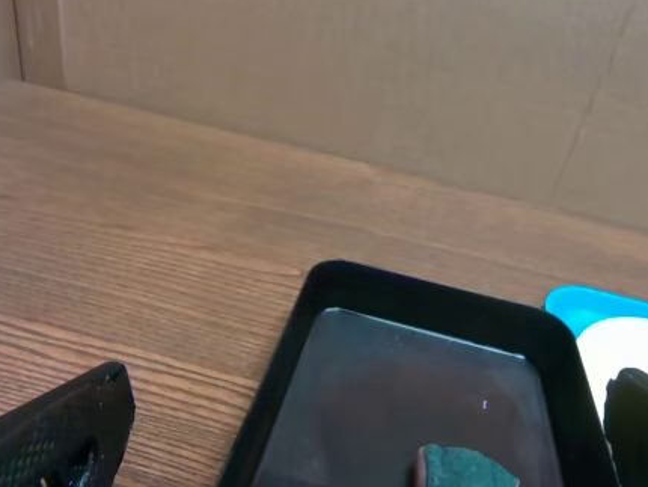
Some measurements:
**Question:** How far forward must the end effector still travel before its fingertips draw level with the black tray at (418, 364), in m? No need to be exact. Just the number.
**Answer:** 0.19

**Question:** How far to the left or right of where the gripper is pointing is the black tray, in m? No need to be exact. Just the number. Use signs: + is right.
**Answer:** 0.03

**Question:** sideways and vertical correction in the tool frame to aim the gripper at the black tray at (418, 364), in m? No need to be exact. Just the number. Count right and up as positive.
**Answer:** (0.03, -0.17)

